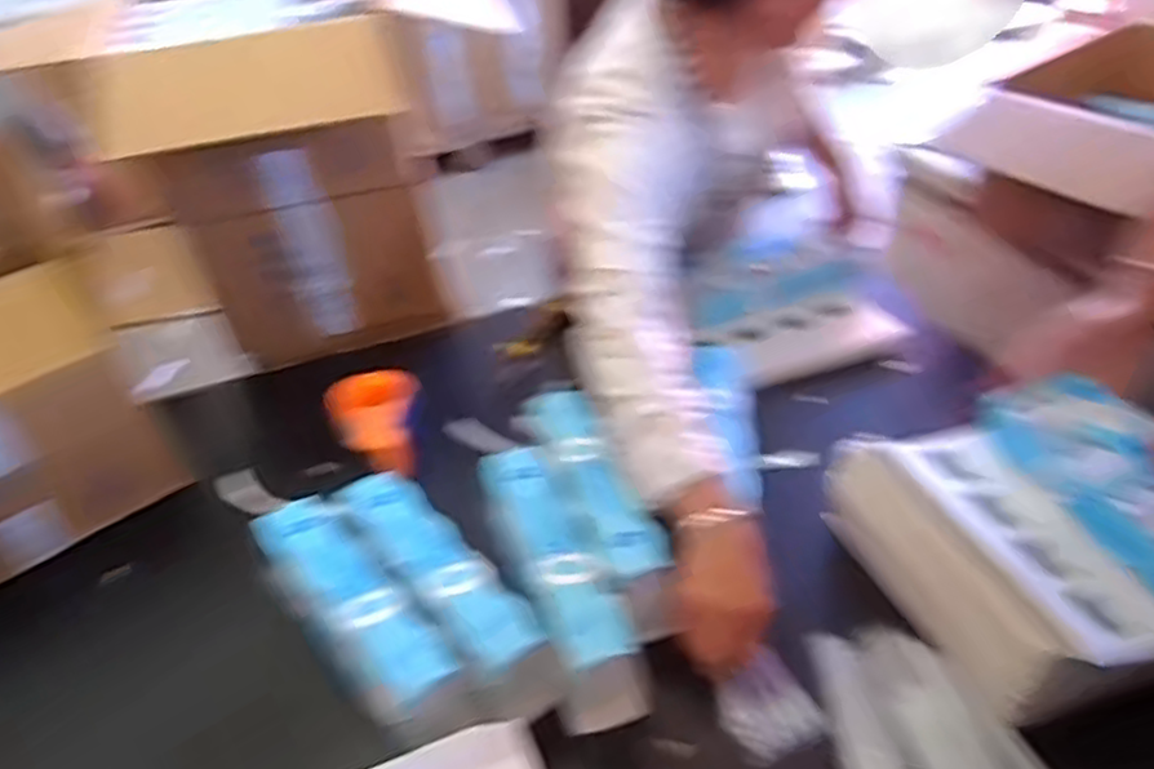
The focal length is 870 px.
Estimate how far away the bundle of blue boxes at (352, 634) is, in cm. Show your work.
Edges: (280, 506), (448, 734)
True size ≈ 25.4 cm
Size in the image = √((448 − 280)² + (734 − 506)²) = 283 px
Distance = focal length × true size / size in the image = 870 × 25.4 / 283 = 78.1 cm
